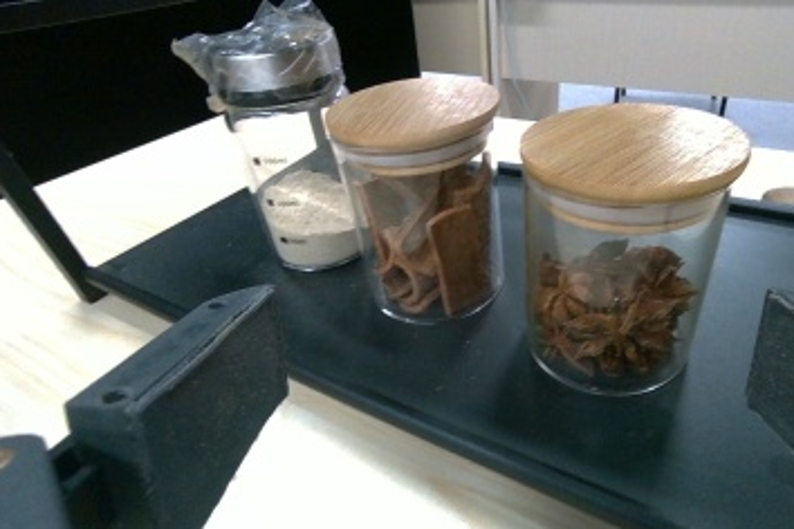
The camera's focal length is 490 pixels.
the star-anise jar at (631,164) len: 10 centimetres
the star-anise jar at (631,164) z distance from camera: 13 centimetres
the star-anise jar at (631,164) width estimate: 6 centimetres
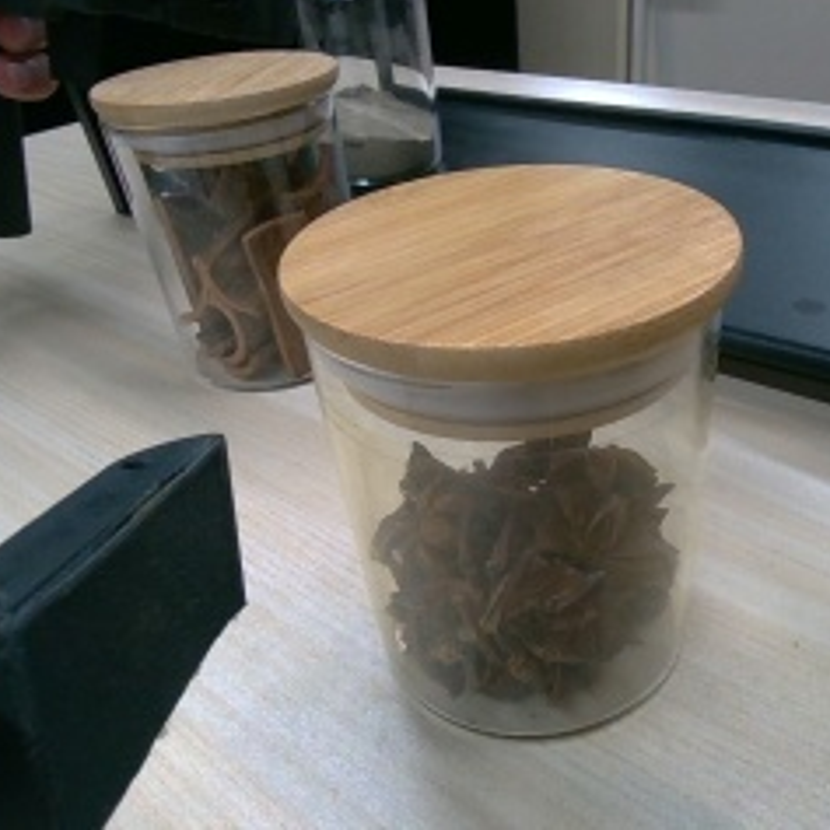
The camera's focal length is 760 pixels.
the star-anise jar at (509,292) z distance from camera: 10 centimetres
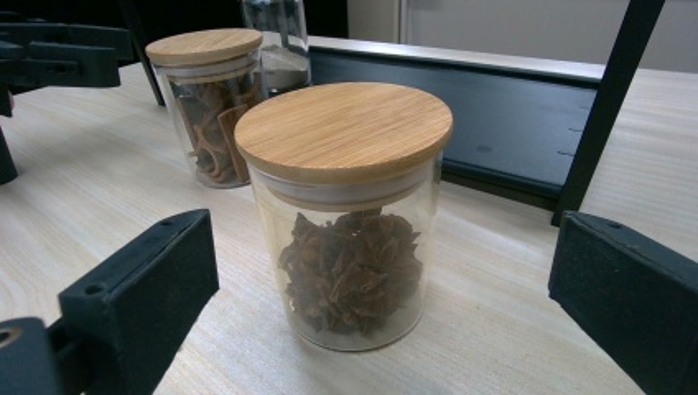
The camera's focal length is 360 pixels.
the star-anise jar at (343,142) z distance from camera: 10 centimetres
